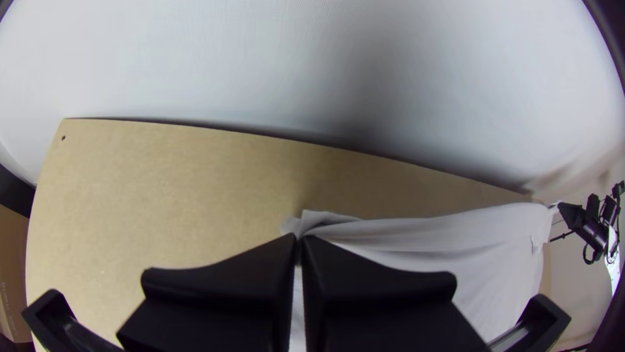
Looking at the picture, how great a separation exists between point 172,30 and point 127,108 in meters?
0.112

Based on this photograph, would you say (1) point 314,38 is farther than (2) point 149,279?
Yes

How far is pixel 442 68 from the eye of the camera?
0.449ft

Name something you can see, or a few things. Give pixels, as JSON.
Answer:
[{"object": "t-shirt", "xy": [430, 228]}]

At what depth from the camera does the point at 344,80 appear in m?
0.162

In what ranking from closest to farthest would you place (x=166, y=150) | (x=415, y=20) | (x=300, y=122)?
(x=415, y=20) < (x=166, y=150) < (x=300, y=122)

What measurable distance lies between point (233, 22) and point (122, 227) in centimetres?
17.5

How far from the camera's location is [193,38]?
0.380 ft

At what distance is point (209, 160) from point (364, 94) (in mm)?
145

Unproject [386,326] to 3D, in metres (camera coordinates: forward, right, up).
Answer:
(0.034, 0.017, -0.029)

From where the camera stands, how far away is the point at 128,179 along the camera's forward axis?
15.6 cm

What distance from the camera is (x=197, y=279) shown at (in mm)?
41

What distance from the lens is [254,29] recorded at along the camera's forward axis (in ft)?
0.385

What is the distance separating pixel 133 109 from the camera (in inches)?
6.79

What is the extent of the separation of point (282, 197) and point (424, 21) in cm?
17.4

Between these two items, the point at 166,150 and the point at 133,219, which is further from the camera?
the point at 166,150

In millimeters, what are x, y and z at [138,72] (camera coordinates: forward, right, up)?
(132, -129, 86)

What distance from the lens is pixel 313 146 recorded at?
0.705 ft
